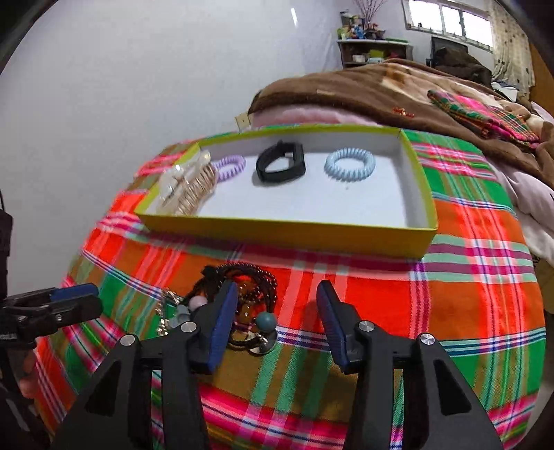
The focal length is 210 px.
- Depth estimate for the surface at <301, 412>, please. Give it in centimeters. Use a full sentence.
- The depth of the surface at <301, 412> is 8.7 centimeters.
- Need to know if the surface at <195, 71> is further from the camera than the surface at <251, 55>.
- nope
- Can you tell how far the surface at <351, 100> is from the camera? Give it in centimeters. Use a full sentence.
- The camera is separated from the surface at <351, 100> by 36.4 centimeters.
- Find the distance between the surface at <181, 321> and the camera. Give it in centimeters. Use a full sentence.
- The z-distance from the camera to the surface at <181, 321> is 12.3 centimeters.
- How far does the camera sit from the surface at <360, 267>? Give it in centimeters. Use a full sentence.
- The distance from the camera to the surface at <360, 267> comes out to 13.8 centimeters.
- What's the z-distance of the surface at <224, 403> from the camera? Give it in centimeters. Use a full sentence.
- The camera is separated from the surface at <224, 403> by 9.6 centimeters.
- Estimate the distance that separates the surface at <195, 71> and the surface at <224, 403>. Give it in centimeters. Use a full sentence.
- Measured in 3D, the distance from the surface at <195, 71> to the surface at <224, 403> is 119.8 centimeters.
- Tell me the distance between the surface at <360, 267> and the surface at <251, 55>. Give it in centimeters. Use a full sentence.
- The straight-line distance between the surface at <360, 267> and the surface at <251, 55> is 138.3 centimeters.
